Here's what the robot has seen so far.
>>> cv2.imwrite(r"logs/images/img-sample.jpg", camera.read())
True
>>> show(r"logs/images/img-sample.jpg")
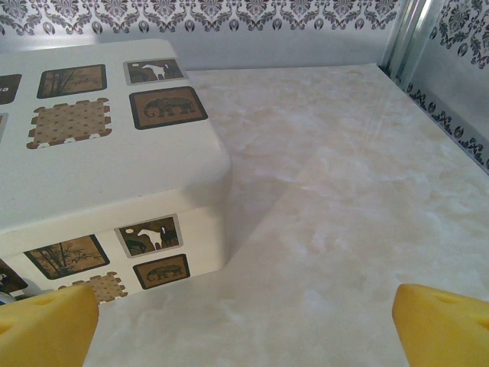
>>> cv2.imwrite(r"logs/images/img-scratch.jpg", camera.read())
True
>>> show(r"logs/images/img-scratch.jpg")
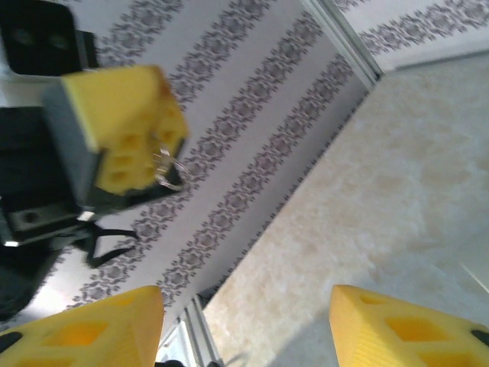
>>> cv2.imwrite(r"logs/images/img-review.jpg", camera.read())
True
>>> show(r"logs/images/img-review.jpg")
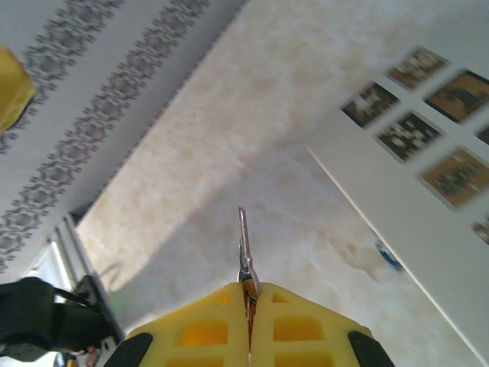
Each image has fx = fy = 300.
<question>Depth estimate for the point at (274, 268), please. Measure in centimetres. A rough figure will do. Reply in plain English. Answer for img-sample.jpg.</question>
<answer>Seen from the camera, the point at (274, 268) lies at a depth of 19 cm.</answer>
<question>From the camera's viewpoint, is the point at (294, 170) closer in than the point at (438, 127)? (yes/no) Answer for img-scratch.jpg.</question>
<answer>no</answer>
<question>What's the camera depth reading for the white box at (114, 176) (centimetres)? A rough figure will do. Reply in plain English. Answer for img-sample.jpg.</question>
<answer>Relative to the camera, the white box at (114, 176) sits at a depth of 13 cm.</answer>
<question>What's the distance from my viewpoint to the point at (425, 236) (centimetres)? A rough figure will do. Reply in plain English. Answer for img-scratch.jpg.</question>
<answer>The camera's distance to the point at (425, 236) comes out to 40 cm.</answer>
